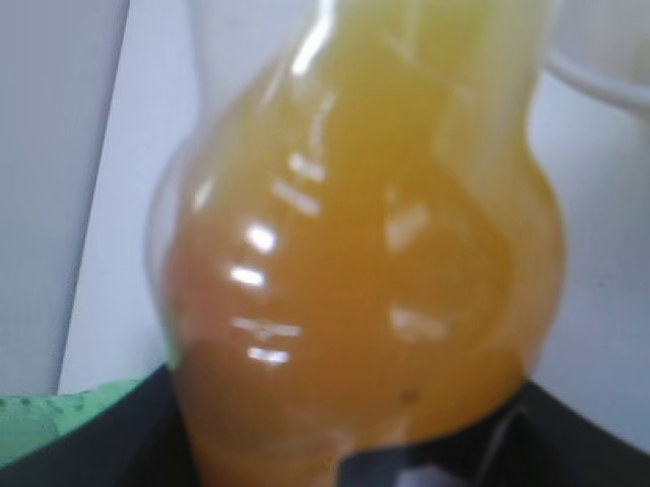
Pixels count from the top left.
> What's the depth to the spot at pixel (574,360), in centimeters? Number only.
15.2
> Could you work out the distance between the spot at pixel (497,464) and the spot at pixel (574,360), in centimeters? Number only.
8.9
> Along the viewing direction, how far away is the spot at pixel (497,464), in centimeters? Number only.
7.7
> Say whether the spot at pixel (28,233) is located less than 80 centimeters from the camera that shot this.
yes
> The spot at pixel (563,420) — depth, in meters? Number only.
0.078
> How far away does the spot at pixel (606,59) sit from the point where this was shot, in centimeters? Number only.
16.2
